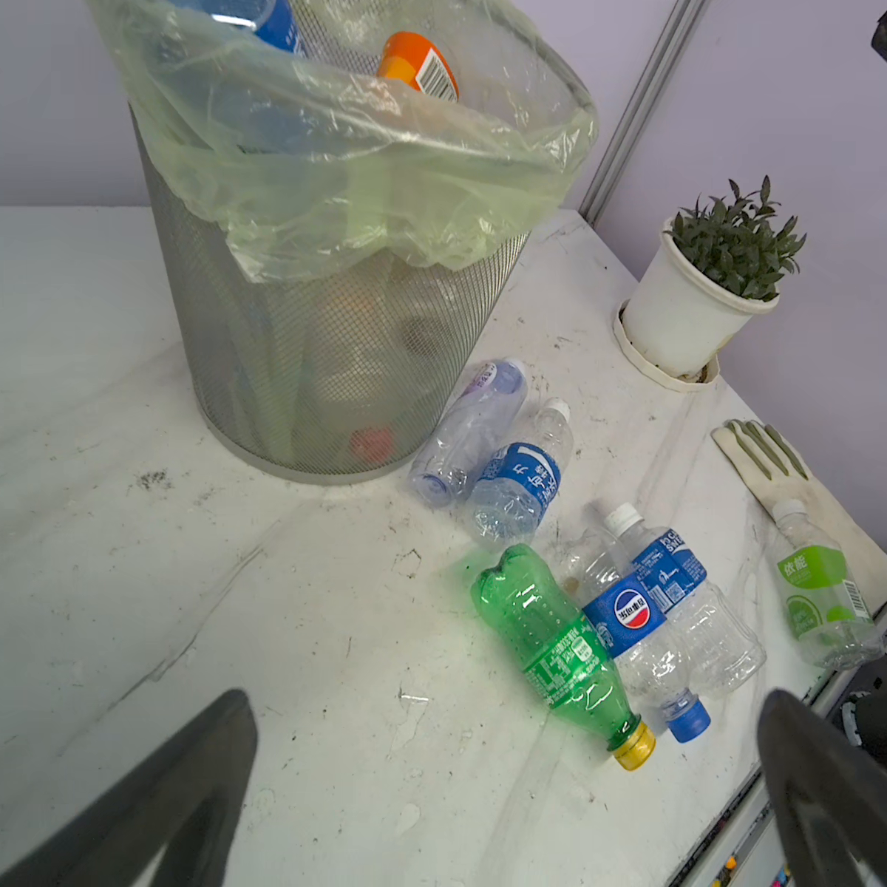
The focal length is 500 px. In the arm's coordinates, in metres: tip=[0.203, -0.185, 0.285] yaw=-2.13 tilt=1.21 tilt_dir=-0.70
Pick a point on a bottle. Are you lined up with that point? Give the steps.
Bottle: at (531, 614)
Spot straight below the gripper: (337, 847)
Error right in the picture ≈ 0.103 m
Error up in the picture ≈ 0.121 m
Picture right, in the arm's axes = (cos(yaw), sin(yaw)) = (cos(-2.13), sin(-2.13)) = (-0.531, -0.848)
Picture up, in the arm's axes = (-sin(yaw), cos(yaw)) = (0.848, -0.531)
Move = error right × picture right + error up × picture up = 0.103 × (-0.531, -0.848) + 0.121 × (0.848, -0.531) = (0.048, -0.152) m
Target = tip + move = (0.203, -0.185) + (0.048, -0.152) = (0.251, -0.337) m
Length of the move = √(0.048² + (-0.152)²) = 0.159 m
Lined up (within 0.02 m)? 0.159 ≥ 0.02, so no
